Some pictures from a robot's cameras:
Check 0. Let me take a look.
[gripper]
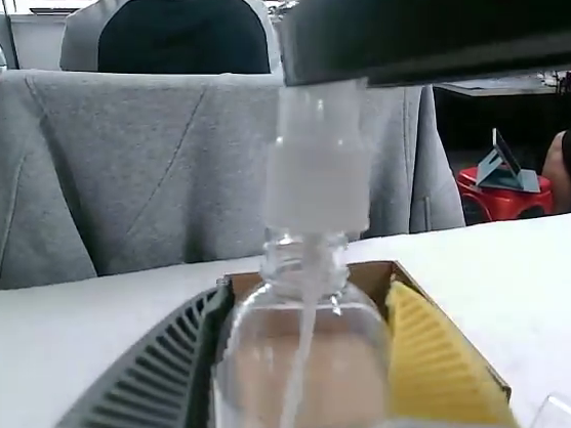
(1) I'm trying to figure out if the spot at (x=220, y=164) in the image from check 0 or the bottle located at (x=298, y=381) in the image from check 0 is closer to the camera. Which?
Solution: The bottle located at (x=298, y=381) in the image from check 0.
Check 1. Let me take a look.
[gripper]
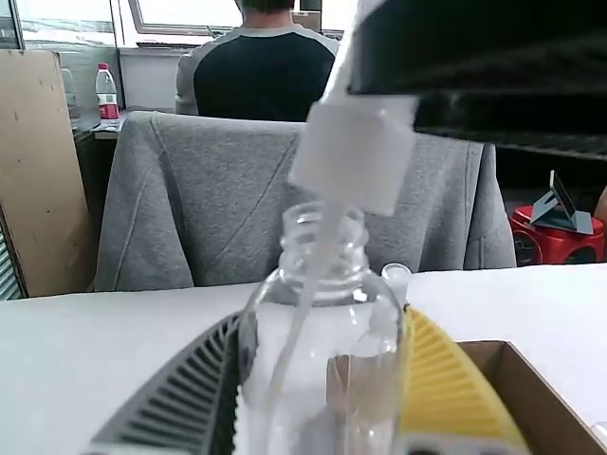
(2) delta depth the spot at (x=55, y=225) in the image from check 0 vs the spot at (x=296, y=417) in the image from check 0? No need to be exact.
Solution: About 345 millimetres.
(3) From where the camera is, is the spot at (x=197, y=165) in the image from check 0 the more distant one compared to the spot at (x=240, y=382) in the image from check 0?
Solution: Yep.
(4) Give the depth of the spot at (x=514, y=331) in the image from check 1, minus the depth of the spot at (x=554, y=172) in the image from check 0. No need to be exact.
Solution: -1092 millimetres.
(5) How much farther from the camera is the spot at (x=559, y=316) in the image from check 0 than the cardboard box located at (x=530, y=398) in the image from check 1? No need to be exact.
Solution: 79 millimetres.
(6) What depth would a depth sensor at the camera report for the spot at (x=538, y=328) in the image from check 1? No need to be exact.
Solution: About 437 millimetres.
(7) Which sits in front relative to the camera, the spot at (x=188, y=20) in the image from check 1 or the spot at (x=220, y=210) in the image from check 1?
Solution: The spot at (x=220, y=210) in the image from check 1.
